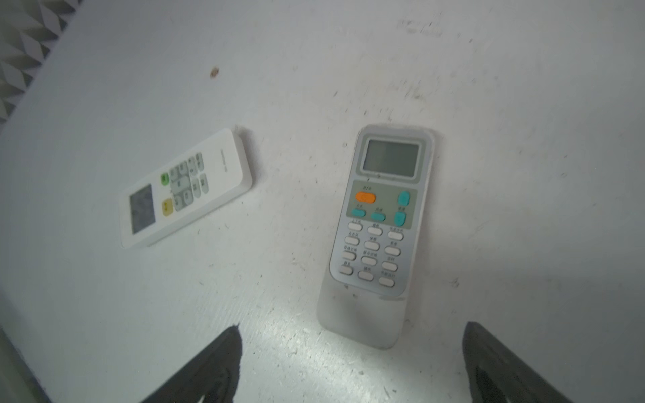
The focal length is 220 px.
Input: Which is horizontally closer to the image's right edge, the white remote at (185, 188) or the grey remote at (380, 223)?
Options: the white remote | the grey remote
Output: the grey remote
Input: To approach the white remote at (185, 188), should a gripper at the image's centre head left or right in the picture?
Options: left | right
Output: left
